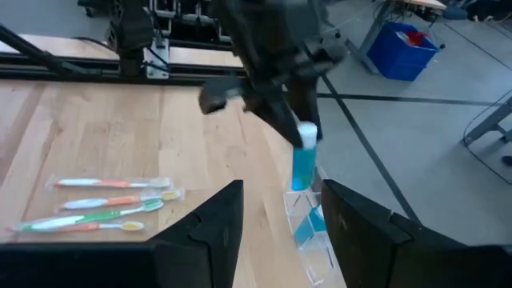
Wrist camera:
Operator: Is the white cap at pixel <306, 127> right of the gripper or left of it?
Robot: Right.
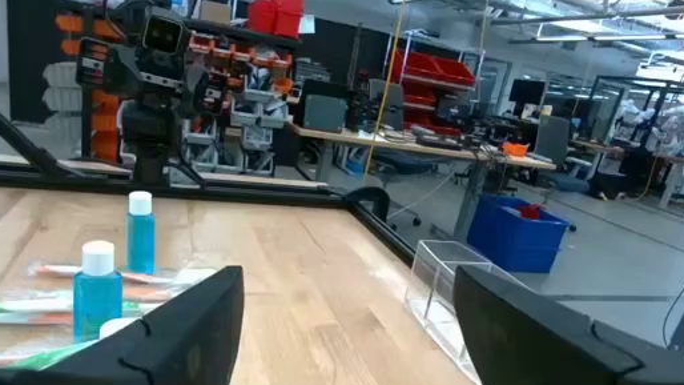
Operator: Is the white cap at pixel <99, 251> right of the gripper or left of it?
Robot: Left.
